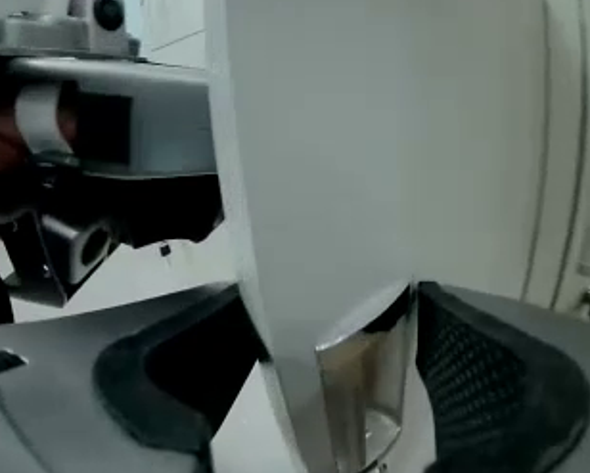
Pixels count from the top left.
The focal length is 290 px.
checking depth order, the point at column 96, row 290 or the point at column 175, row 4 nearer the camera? the point at column 175, row 4
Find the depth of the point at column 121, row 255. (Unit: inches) ~31.7 in
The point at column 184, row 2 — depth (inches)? ~12.8 in
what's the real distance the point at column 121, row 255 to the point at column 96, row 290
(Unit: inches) ~4.7 in
